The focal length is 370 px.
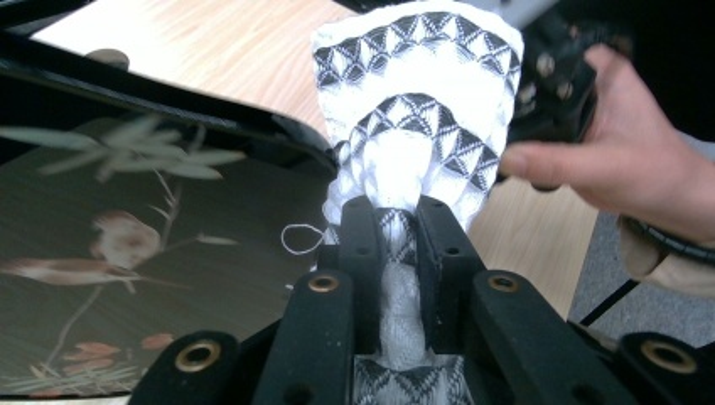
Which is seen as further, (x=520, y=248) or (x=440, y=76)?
(x=520, y=248)

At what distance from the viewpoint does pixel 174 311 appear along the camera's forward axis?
0.590 ft

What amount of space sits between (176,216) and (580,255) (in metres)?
0.355

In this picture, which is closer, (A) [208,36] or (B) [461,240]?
(B) [461,240]

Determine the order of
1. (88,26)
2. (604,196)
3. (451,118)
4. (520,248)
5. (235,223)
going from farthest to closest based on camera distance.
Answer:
(88,26) > (520,248) > (604,196) > (235,223) > (451,118)

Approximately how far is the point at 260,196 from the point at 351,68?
59mm

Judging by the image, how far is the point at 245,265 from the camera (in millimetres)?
169

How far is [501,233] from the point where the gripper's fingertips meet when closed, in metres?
0.266

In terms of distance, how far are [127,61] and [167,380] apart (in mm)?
436

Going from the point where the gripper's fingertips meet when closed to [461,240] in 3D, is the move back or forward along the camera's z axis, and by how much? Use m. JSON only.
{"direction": "back", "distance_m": 0.035}

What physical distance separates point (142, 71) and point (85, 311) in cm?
31.1

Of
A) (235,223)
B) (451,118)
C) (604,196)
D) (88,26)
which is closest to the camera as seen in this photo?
(451,118)

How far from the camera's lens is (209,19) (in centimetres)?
42.9

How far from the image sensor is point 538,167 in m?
0.178

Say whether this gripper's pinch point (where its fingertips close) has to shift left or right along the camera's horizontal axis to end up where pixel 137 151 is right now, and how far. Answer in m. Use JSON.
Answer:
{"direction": "left", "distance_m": 0.073}

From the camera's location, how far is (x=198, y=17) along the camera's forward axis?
0.429 metres

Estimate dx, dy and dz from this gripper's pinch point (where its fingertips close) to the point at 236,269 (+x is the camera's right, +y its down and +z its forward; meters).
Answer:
(-0.065, 0.023, 0.054)

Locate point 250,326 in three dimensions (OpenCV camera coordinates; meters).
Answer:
(-0.064, 0.074, 0.218)

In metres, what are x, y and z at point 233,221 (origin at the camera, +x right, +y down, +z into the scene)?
(-0.048, 0.007, 0.142)

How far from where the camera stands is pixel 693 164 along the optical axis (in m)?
0.178

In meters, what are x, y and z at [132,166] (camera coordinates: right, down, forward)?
(-0.067, -0.011, 0.108)

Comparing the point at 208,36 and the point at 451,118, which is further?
the point at 208,36

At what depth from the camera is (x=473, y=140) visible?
104mm

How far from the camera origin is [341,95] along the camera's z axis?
108mm

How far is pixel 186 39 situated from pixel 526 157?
396 millimetres

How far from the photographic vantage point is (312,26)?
44.7 cm
